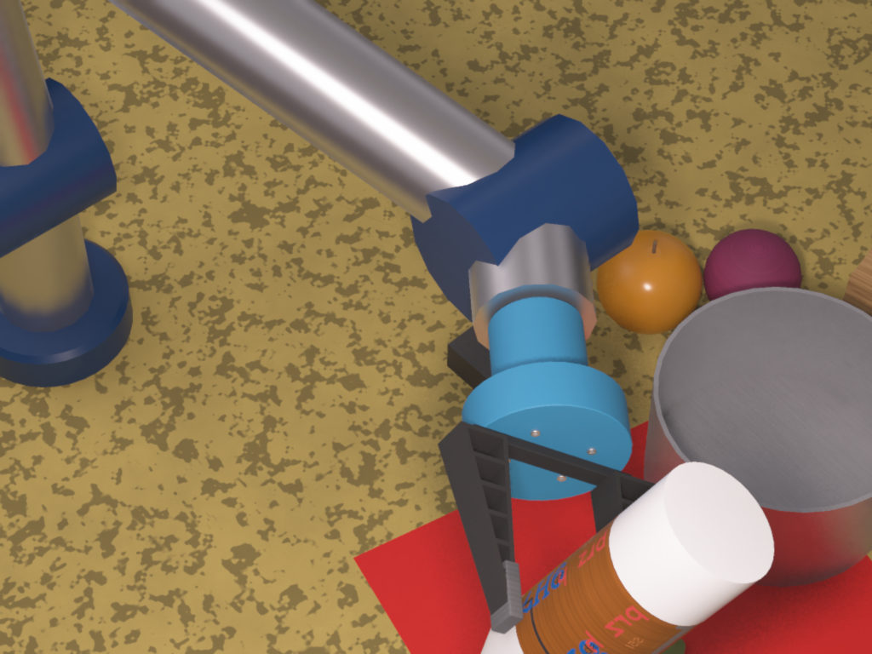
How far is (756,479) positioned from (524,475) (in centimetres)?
35.9

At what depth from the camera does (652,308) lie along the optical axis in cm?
142.4

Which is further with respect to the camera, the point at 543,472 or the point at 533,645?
the point at 543,472

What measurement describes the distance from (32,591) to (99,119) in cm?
39.8

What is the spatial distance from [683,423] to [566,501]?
0.099m

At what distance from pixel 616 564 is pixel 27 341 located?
0.607 m

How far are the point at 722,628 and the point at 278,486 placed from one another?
0.988ft

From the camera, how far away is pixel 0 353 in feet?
4.639

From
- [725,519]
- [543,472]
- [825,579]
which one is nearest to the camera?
[725,519]

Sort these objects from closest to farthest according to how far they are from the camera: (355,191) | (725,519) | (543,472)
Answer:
(725,519)
(543,472)
(355,191)

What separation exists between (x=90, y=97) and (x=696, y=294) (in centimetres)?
48.5

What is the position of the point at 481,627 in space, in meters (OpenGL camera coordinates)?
(0.029, -0.188, -1.333)

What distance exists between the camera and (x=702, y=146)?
1572 millimetres

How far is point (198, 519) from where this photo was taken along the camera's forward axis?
1.378 metres

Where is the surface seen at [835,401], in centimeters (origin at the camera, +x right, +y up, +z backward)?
(26.9, -5.0, -143.3)

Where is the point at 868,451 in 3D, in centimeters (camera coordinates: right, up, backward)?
(28.6, -8.3, -140.9)

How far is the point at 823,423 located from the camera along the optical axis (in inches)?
55.98

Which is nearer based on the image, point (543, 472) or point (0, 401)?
point (543, 472)

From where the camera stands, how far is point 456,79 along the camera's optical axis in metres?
1.608

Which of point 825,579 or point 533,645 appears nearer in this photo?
point 533,645

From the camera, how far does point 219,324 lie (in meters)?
1.470

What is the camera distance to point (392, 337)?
1465 mm

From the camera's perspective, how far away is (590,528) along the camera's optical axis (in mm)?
1377
